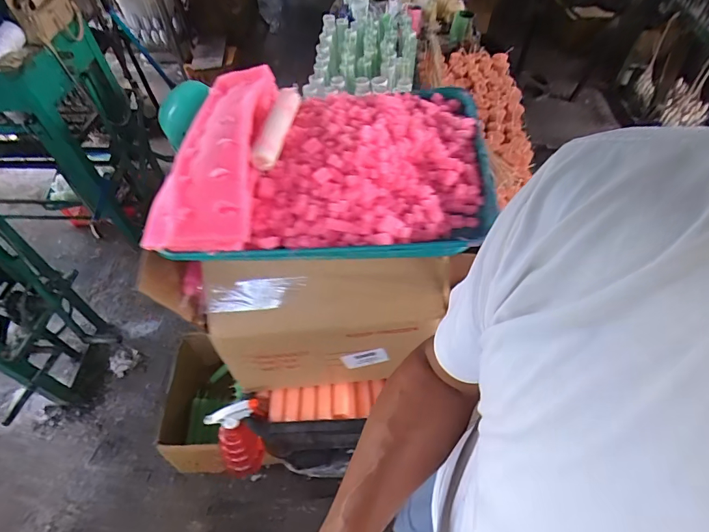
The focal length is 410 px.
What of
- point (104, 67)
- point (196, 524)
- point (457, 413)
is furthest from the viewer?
point (104, 67)

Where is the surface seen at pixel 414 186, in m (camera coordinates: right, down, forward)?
(0.079, -0.103, 0.534)

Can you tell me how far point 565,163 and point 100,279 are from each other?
2.272 m

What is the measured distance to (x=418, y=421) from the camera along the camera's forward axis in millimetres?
392

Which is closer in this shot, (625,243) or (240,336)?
(625,243)

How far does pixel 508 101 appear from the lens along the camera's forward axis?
4.307ft

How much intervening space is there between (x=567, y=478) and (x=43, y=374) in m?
1.793

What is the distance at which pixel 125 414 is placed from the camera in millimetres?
1567

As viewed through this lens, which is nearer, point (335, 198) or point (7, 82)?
point (335, 198)

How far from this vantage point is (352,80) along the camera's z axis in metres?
1.279

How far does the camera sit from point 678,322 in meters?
0.173

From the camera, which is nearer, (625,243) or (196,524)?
(625,243)

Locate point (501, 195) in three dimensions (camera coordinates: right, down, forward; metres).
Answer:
(0.363, -0.175, 1.011)

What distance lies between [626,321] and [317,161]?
0.429 meters

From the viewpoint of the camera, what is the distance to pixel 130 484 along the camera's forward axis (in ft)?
4.636

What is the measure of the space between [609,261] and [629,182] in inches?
1.64

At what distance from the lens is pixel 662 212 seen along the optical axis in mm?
192

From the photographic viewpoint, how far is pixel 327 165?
1.746ft

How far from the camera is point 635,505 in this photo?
0.180 metres

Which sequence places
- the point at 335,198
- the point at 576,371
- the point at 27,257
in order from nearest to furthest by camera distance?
the point at 576,371, the point at 335,198, the point at 27,257

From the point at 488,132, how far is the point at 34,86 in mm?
1716

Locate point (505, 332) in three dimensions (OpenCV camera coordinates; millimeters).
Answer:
(92, 41, 248)

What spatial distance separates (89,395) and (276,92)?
158.0 cm
